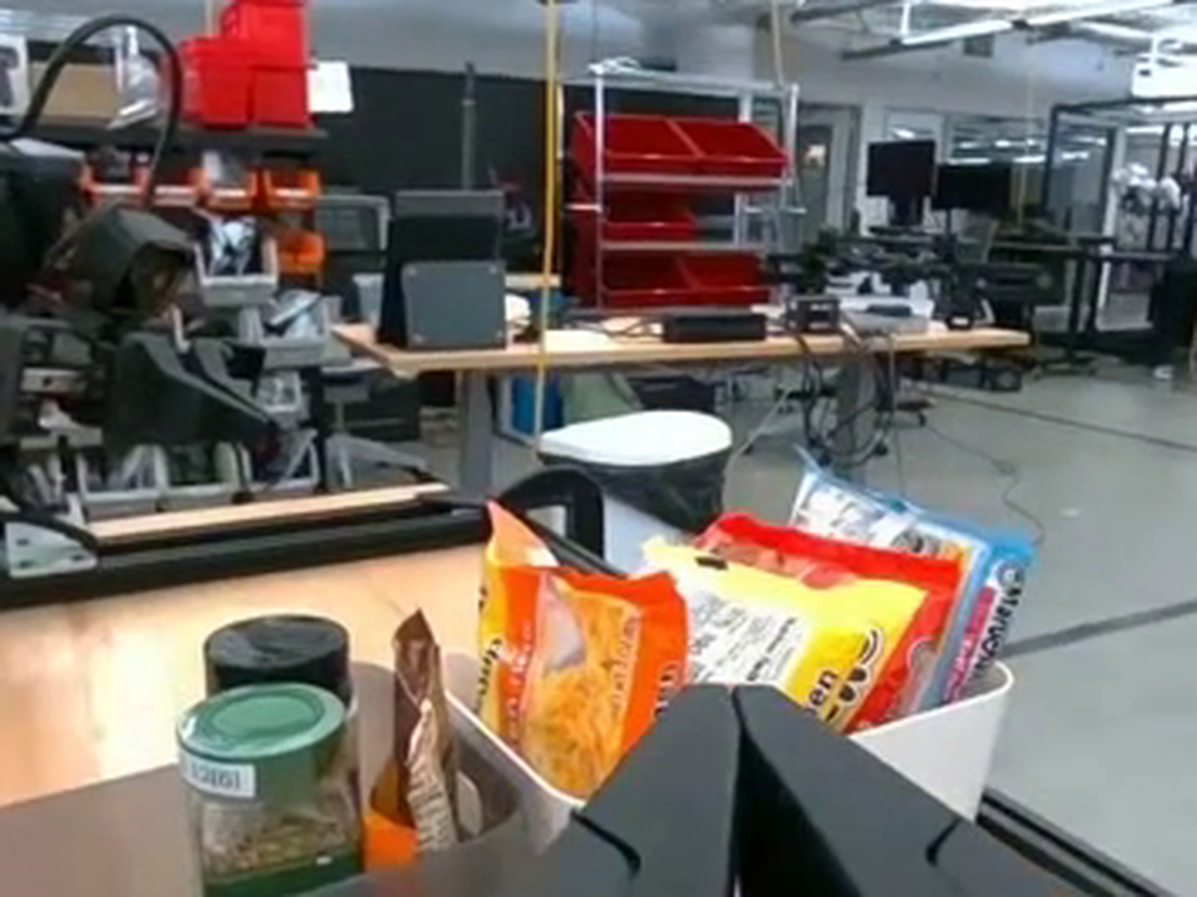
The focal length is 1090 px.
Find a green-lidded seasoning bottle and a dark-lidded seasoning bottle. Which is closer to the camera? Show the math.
Green-lidded seasoning bottle: pixel (268, 790), depth ~ 28.2 cm
Dark-lidded seasoning bottle: pixel (278, 655), depth ~ 31.2 cm
Compare the depths: 28.2 < 31.2
Closer to the camera: green-lidded seasoning bottle
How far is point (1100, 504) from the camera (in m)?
4.095
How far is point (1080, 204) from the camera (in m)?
5.321
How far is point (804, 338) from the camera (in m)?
2.949
